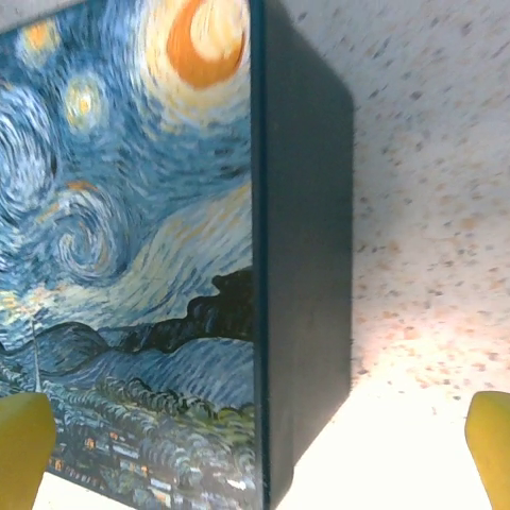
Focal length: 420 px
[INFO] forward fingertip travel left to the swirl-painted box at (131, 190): 1 inch.
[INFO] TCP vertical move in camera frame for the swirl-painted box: Up.
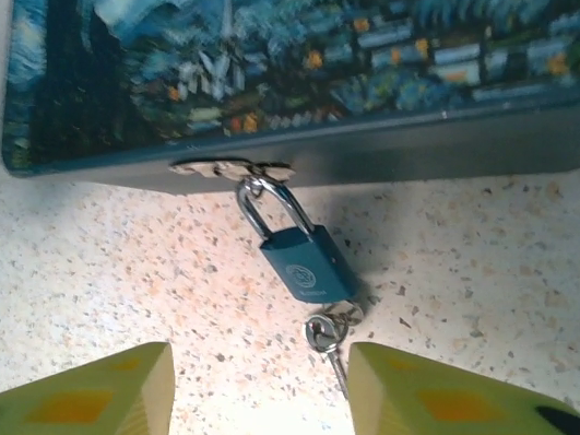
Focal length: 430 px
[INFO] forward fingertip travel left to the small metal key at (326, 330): 2 inches.
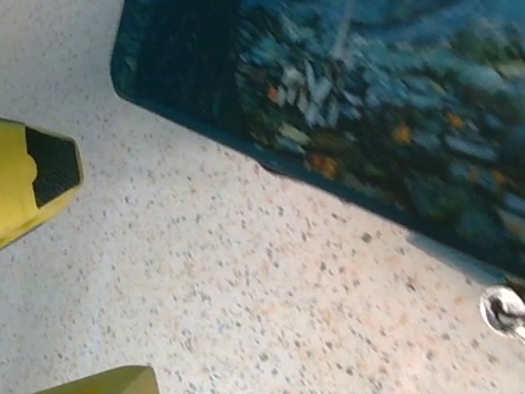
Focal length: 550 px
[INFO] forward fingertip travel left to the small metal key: 2 inches.
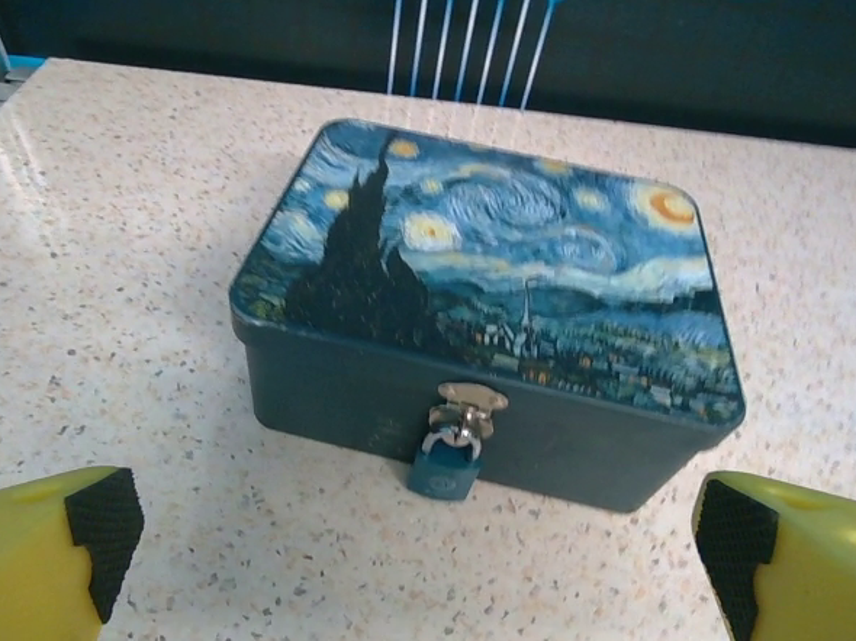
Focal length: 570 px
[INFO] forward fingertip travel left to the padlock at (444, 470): 4 inches.
